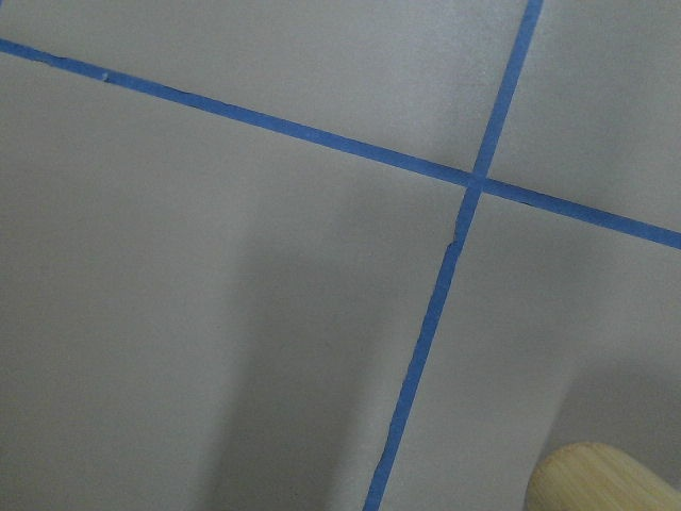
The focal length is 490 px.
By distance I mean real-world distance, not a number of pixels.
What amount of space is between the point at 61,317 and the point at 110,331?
0.04 m

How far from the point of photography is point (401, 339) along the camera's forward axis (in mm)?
336

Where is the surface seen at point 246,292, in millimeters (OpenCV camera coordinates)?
(-68, 27, 351)

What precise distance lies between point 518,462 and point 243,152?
0.931ft

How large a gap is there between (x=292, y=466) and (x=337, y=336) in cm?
9.5

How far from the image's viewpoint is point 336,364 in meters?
0.34

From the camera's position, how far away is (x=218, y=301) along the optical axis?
1.157ft

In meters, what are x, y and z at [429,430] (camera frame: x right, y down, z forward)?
(0.059, 0.119, 0.330)

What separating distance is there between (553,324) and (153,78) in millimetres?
335

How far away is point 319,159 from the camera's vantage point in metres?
0.35

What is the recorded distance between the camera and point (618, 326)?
1.047 feet

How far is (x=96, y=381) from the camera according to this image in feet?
1.18

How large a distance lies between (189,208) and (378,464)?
8.82 inches

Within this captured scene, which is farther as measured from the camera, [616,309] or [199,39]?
[199,39]

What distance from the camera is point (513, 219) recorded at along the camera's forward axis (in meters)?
0.33

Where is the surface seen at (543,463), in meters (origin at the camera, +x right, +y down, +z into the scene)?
(0.130, 0.135, 0.317)

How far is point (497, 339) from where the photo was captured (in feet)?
1.08

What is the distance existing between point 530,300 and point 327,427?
6.38 inches

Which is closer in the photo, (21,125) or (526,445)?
(526,445)

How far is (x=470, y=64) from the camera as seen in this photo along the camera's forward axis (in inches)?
13.39

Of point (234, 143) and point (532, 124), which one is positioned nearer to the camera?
point (532, 124)
